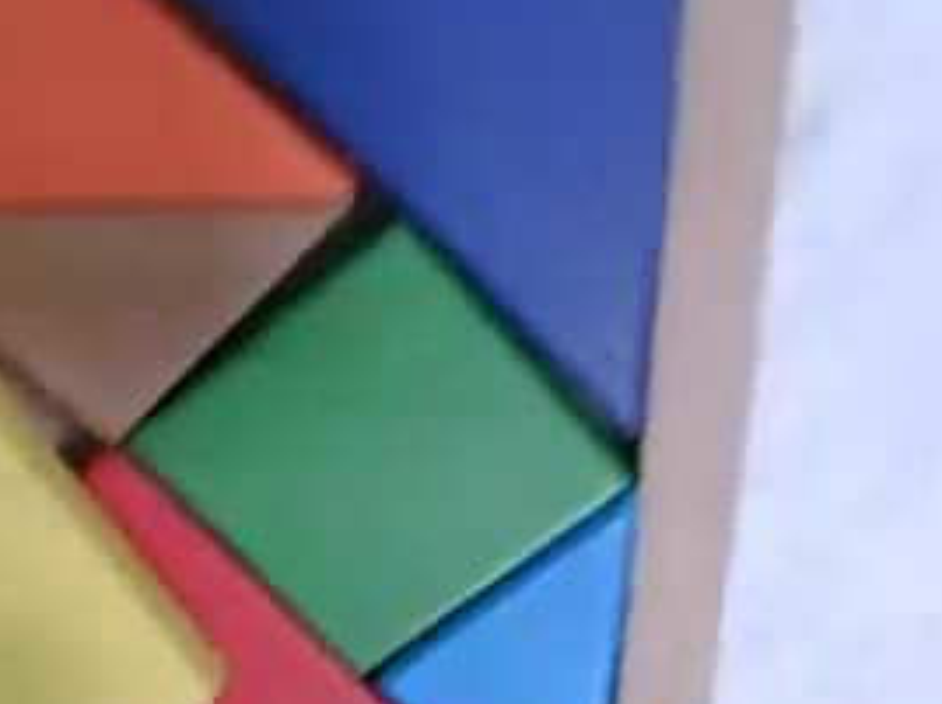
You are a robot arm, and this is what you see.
<question>Sweeping across the image from its right edge, which of the tan triangle at (103,302) or the green square would the gripper draw level with first?</question>
<answer>the green square</answer>
<question>Would tapping the tan triangle at (103,302) from the right move it closer to the middle of the image?</question>
<answer>no</answer>
<question>Which side of the image has the red triangle at (288,702) in it, right or left?</question>
<answer>left</answer>
